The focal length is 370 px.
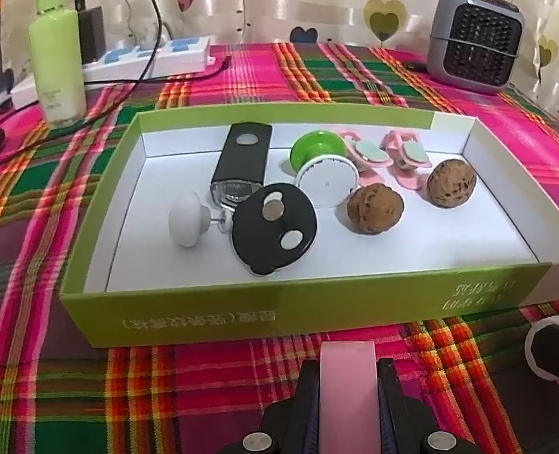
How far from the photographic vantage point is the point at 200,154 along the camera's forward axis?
0.241 meters

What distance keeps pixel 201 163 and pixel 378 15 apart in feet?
1.478

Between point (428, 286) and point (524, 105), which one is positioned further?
point (524, 105)

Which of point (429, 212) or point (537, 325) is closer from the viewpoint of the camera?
point (537, 325)

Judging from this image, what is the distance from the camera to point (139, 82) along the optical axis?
0.333 m

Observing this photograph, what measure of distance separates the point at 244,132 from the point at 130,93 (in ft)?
0.635

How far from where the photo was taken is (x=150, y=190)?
0.213 meters

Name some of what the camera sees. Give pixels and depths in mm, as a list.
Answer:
- white power strip [181,60]: 368 mm
- green-and-white box [287,304]: 128 mm
- black rectangular light [241,164]: 195 mm
- plaid tablecloth [49,408]: 116 mm
- white knob [192,219]: 166 mm
- grey fan heater [475,42]: 351 mm

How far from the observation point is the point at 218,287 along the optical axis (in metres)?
0.119

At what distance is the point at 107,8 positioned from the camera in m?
0.438

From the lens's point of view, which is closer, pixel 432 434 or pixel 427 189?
pixel 432 434

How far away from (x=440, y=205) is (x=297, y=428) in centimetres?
17.2

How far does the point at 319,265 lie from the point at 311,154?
2.58 inches

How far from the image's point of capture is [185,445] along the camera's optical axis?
0.363ft

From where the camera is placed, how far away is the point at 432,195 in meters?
0.206

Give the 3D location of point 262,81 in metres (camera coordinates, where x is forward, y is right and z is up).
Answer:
(0.353, -0.022, 0.147)

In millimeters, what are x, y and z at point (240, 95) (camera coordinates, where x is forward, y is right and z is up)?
(325, -40, 122)

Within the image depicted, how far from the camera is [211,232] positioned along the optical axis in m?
0.187
